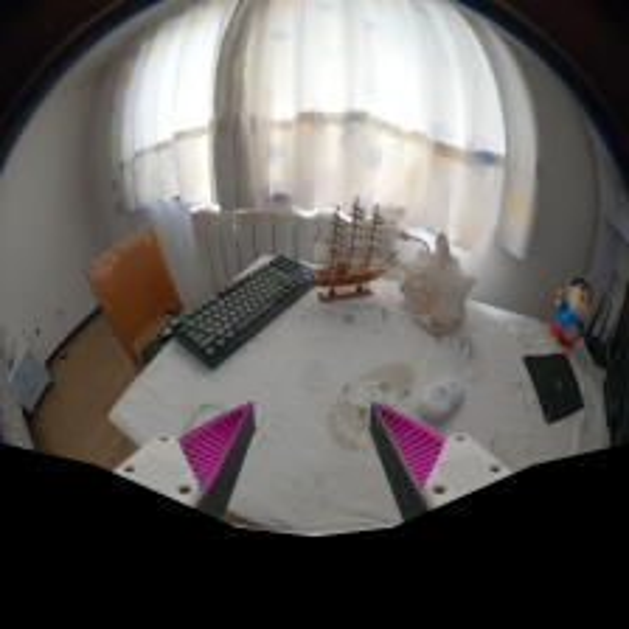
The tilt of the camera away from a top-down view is 51 deg.
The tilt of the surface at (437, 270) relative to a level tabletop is 55 deg.
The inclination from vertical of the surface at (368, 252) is 4 deg.
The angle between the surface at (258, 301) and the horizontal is 8 deg.
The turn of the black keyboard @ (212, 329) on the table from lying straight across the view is 57 deg.
